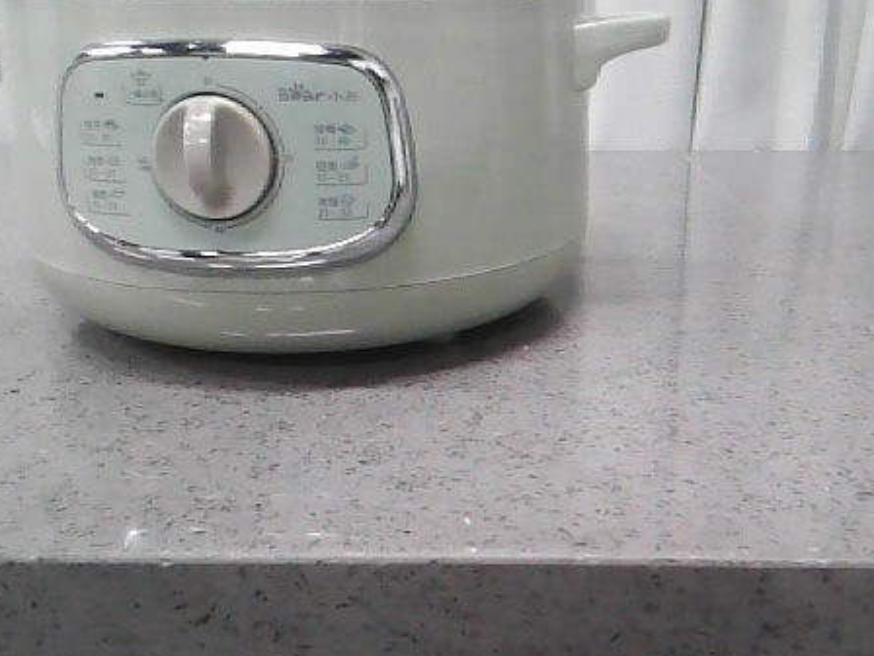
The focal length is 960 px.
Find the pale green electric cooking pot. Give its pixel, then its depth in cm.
(203, 172), 29.6 cm
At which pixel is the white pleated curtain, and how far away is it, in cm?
(763, 49), 81.1 cm
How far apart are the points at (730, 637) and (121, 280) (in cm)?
23.7
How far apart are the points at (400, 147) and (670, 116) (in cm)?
55.3
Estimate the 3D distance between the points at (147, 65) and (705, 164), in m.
0.616
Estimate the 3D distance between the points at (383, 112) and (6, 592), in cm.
18.2
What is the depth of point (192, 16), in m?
0.303
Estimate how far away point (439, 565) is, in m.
0.253
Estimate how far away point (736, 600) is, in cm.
25.5
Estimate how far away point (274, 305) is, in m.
0.331
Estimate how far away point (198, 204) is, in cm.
31.1
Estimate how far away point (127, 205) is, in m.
0.320
